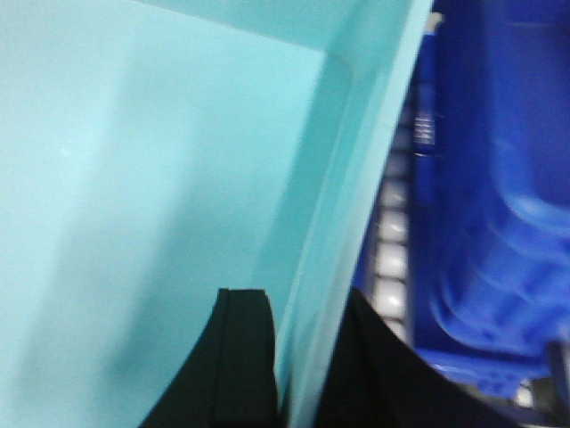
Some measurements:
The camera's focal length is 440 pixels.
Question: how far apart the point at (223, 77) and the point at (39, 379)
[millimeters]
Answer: About 156 mm.

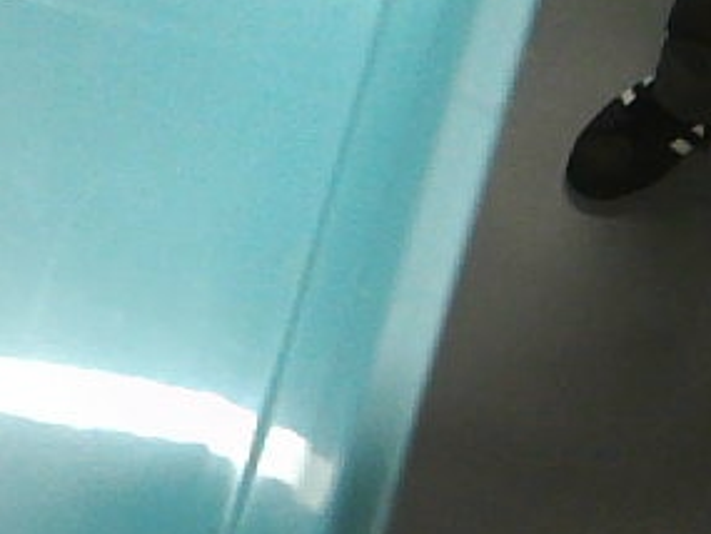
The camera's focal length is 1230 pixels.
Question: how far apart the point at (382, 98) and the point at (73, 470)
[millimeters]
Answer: About 69 mm.

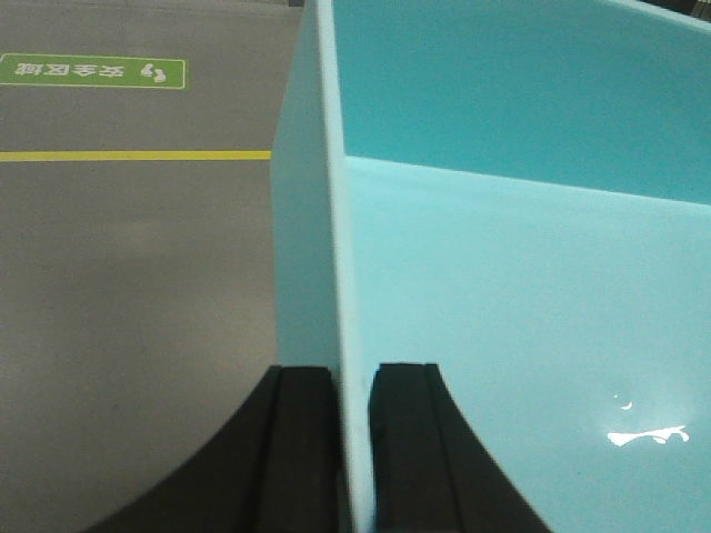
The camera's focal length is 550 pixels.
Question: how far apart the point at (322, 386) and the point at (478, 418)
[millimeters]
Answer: About 111 mm.

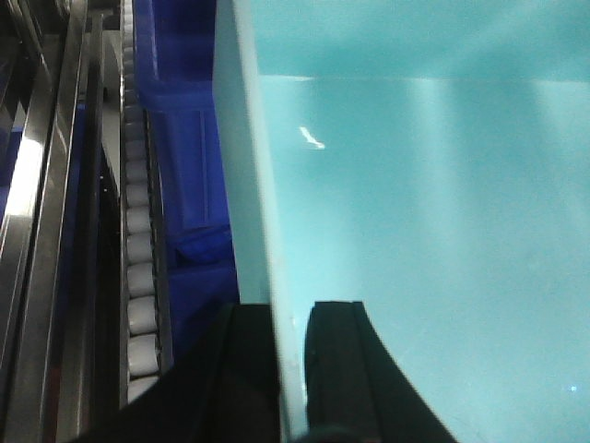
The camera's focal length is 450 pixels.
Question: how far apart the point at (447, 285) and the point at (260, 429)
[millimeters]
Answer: About 160 mm.

